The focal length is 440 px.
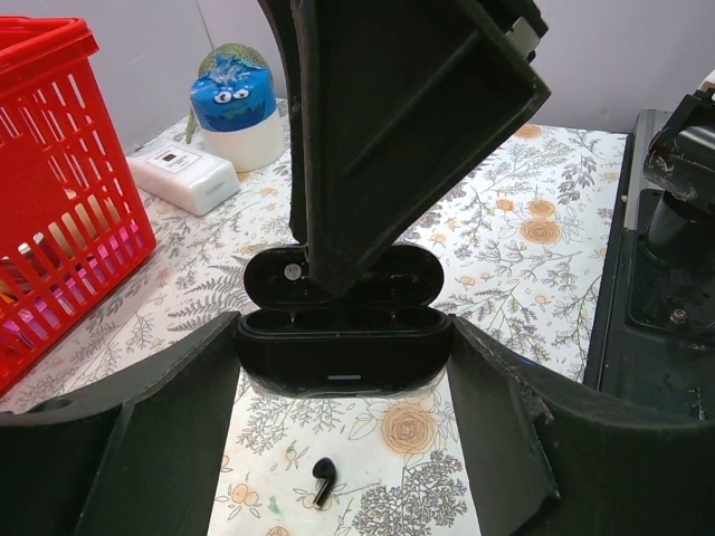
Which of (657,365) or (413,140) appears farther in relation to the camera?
(657,365)

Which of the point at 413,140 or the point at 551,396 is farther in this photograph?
the point at 413,140

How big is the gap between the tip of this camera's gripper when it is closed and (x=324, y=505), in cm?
20.3

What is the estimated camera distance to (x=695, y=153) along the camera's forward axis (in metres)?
0.313

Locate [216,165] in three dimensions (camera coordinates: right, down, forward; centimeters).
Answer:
(-17.0, -13.6, 55.9)

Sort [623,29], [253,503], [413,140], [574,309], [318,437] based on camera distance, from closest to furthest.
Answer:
[413,140] → [253,503] → [318,437] → [574,309] → [623,29]

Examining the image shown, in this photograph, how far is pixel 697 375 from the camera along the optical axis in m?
0.325

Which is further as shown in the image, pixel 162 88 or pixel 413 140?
pixel 162 88

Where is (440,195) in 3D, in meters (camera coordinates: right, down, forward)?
(0.026, -0.021, 0.124)

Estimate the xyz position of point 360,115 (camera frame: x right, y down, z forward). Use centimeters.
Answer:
(0.3, -4.2, 11.6)

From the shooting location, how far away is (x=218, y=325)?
0.129 meters

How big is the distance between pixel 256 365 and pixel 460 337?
0.061 m

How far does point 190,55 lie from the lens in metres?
0.814

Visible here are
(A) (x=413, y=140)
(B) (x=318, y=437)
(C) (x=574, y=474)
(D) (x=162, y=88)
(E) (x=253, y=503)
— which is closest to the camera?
(C) (x=574, y=474)

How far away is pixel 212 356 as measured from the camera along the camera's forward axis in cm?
11.5

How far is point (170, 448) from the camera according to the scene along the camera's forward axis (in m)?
0.089

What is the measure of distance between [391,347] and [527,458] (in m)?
0.051

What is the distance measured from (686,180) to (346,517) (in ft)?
1.135

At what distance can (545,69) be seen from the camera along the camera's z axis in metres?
0.606

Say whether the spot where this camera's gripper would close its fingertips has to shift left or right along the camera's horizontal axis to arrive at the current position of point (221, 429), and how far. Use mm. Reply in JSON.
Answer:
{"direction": "left", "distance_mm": 35}

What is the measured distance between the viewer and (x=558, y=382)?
0.090 m

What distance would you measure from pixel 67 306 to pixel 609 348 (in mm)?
496

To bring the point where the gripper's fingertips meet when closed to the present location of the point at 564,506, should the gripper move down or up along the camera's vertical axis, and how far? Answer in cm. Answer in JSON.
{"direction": "down", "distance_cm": 2.0}

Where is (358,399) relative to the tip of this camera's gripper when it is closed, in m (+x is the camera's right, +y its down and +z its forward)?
(0.009, 0.083, 0.199)

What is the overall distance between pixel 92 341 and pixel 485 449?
43.5 centimetres

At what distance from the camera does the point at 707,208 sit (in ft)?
1.061

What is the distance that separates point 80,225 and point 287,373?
0.376 meters
